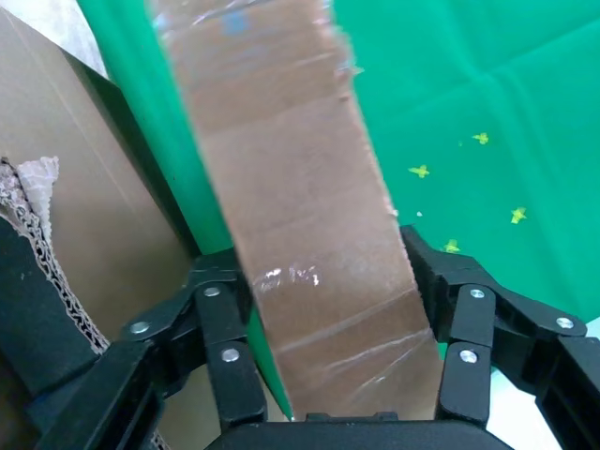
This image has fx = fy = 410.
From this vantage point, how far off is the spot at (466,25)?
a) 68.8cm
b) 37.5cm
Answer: b) 37.5cm
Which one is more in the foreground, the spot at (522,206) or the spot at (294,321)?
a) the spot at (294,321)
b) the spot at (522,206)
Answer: a) the spot at (294,321)
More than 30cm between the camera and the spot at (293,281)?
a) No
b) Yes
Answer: a) No
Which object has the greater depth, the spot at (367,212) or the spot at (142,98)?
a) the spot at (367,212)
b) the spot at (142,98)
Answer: b) the spot at (142,98)
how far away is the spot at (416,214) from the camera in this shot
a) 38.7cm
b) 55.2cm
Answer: a) 38.7cm
